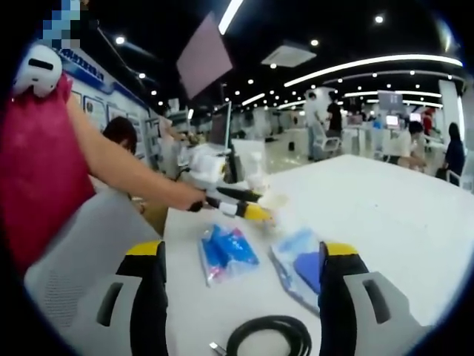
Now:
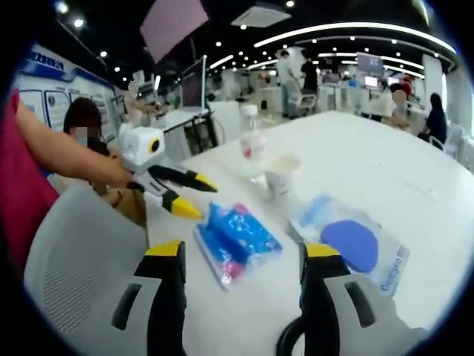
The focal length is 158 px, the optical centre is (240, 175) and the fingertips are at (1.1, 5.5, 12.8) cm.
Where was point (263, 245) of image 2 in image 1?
[246, 260]
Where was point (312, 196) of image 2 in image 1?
[296, 229]
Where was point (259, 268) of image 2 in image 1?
[238, 275]
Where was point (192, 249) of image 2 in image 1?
[194, 255]
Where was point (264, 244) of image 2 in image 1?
[247, 259]
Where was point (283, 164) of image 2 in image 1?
[275, 201]
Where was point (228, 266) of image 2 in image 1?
[215, 270]
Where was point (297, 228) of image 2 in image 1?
[275, 253]
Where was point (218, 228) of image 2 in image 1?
[216, 244]
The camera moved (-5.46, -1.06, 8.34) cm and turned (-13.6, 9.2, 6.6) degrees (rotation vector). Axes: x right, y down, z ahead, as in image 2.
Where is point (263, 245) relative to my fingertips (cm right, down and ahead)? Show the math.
Same point in image 1: (246, 260)
Lens distortion: small
Without the rotation = (246, 260) rotated by (13.6, -9.2, -6.6) degrees = (228, 217)
Parallax in x = 228 - 263 = -35 px
Pixels from centre = 228 - 240 = -12 px
Depth = (focal length * move right - pixels from centre * move ahead) / parallax = (158 * (-5.46) - (-12) * 8.34) / (-35) = (-862.68 - (-100.08)) / (-35) = -762.6 / (-35) = 21.8 cm
Right of the camera: about 3.5 cm
Down from the camera: about 10.5 cm
Offset = (right, down, depth) - fingertips = (3.5, 10.5, 21.8) - (1.1, 5.5, 12.8) = (2.4, 5.0, 9.0) cm
Between the fingers? no
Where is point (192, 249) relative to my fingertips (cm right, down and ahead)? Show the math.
Same point in image 1: (194, 255)
Lens distortion: too large to triangulate
Depth by eye: about 24.2 cm
Right of the camera: about -8.1 cm
Down from the camera: about 12.8 cm
Offset = (right, down, depth) - fingertips = (-8.1, 12.8, 24.2) - (1.1, 5.5, 12.8) = (-9.2, 7.3, 11.4) cm
Between the fingers? no
